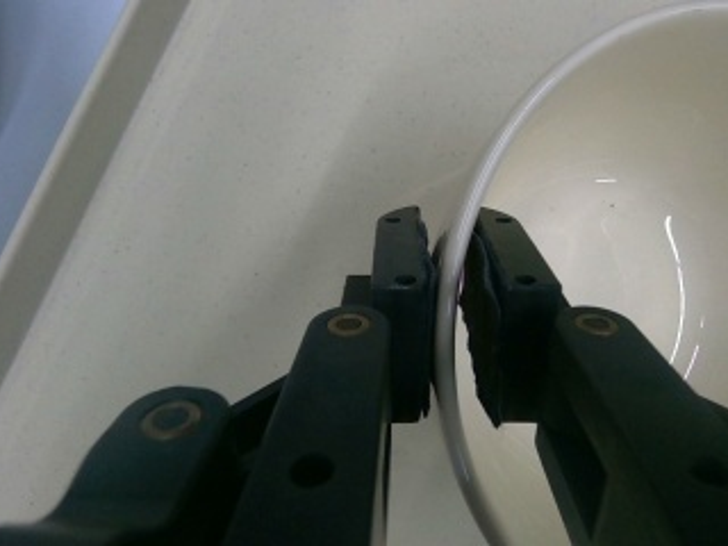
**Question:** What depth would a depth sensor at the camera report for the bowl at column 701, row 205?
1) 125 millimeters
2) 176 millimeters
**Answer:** 1)

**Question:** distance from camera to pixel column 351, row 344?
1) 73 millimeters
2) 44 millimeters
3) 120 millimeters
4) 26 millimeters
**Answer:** 1)

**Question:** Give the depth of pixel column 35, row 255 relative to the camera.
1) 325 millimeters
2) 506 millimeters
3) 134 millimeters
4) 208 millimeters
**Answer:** 3)

